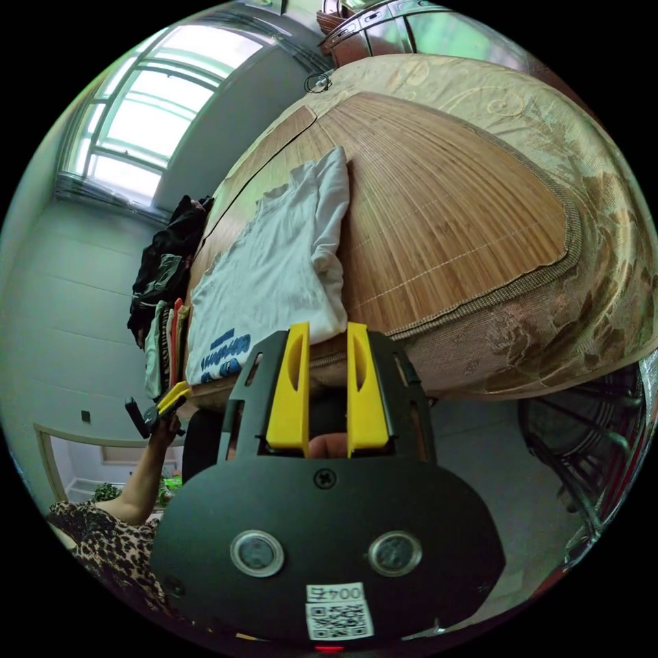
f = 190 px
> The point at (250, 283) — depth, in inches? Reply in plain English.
From where the picture was taken, the point at (250, 283) is about 13.2 in away.
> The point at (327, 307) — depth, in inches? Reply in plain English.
From where the picture was taken, the point at (327, 307) is about 7.1 in away.
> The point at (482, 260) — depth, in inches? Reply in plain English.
From where the picture was taken, the point at (482, 260) is about 4.4 in away.
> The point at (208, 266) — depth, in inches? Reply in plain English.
From where the picture was taken, the point at (208, 266) is about 24.7 in away.
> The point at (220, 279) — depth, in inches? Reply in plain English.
From where the picture was taken, the point at (220, 279) is about 18.3 in away.
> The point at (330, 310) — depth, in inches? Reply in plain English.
From where the picture was taken, the point at (330, 310) is about 7.1 in away.
